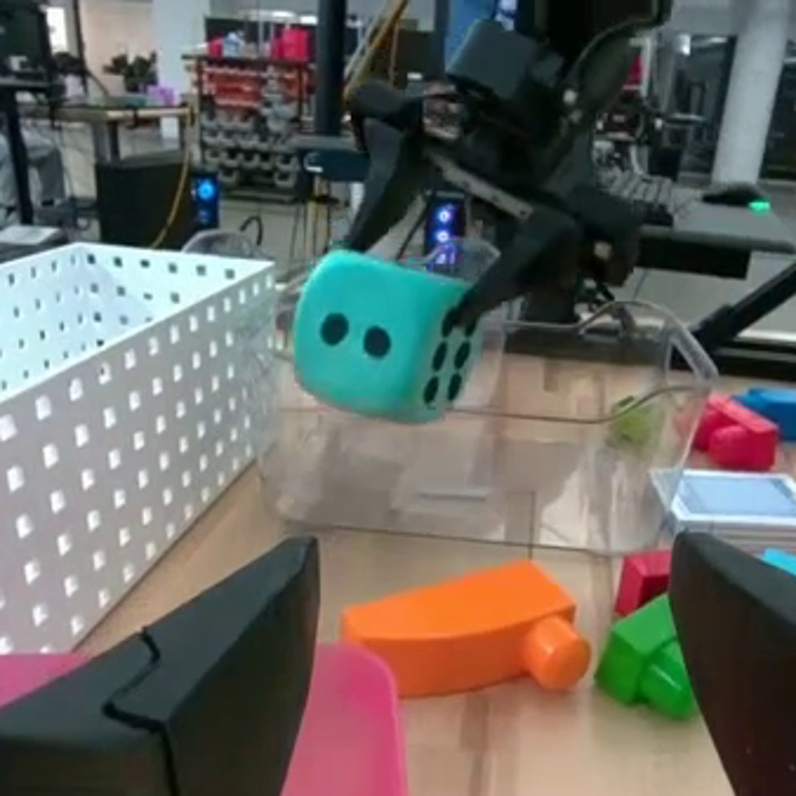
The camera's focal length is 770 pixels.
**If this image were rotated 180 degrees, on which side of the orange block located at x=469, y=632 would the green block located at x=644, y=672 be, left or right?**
left

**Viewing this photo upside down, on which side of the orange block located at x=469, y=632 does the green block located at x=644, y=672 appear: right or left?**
left

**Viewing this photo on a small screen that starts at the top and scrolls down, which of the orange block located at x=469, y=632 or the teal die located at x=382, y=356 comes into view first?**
the teal die

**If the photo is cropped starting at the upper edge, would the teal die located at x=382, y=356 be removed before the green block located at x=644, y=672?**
yes

